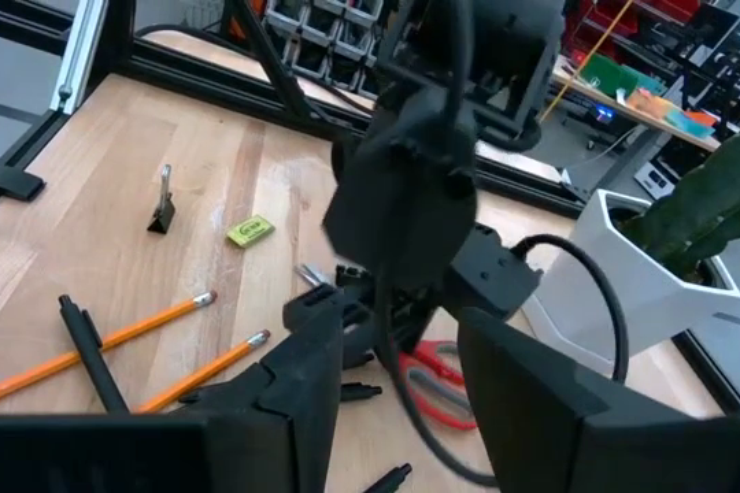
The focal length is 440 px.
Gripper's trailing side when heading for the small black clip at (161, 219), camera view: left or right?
right
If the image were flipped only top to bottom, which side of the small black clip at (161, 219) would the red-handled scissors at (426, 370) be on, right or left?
right
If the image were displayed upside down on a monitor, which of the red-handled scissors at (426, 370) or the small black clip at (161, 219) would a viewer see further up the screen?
the red-handled scissors
